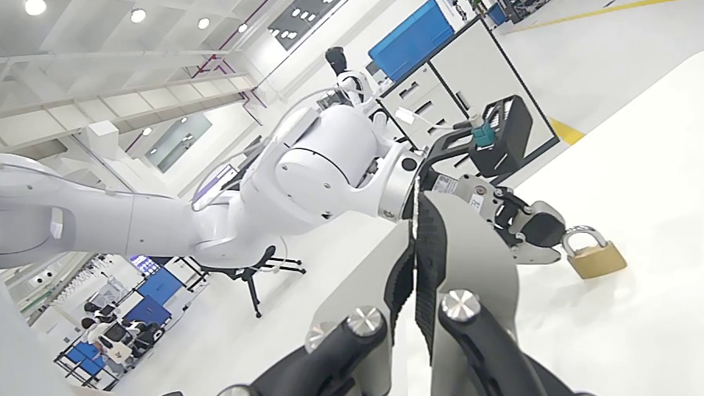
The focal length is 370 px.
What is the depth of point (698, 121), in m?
0.417
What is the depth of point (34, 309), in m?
4.391
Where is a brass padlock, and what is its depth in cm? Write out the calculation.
Position in the image: (594, 261)
Edges: (572, 266), (606, 240)
Apparent size = √((606 − 572)² + (266 − 240)²) = 43 px
True size ≈ 4.0 cm
Depth = focal length × true size / apparent size = 370 × 4.0 / 43 = 34.4 cm
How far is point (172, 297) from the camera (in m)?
5.018
